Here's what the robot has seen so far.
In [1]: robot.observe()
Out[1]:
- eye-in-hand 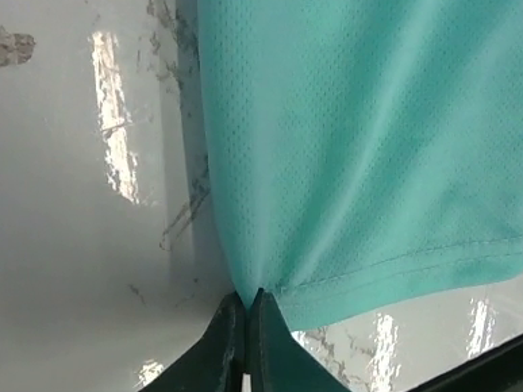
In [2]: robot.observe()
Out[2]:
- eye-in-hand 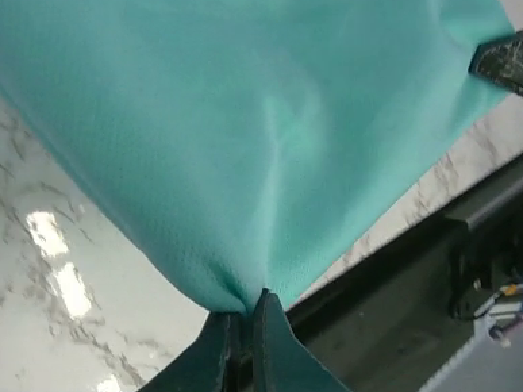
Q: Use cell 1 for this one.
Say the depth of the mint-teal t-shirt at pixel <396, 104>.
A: about 15.6 cm
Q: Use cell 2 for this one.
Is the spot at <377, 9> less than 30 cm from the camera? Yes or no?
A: yes
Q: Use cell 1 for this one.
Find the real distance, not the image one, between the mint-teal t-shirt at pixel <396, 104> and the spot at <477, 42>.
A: about 3.3 cm
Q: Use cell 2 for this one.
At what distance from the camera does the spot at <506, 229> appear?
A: about 43.0 cm
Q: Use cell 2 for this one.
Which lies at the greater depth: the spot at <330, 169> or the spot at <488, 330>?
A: the spot at <488, 330>
